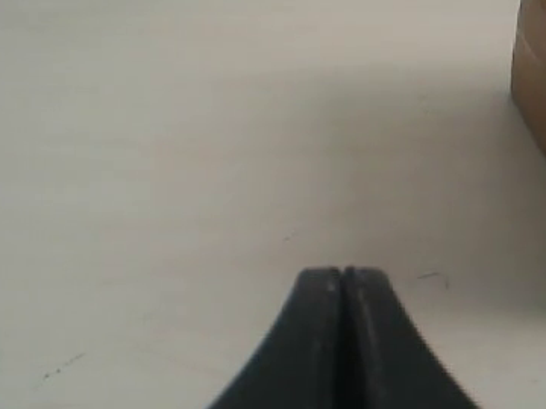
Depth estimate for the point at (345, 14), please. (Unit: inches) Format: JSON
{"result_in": 22.6}

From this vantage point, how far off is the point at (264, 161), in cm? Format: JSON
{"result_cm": 43.6}

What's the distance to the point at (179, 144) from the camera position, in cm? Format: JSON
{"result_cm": 45.3}

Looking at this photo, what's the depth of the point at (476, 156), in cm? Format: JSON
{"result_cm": 42.8}

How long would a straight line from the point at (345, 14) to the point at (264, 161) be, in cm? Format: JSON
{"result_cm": 19.5}

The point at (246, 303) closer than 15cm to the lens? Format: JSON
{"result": false}

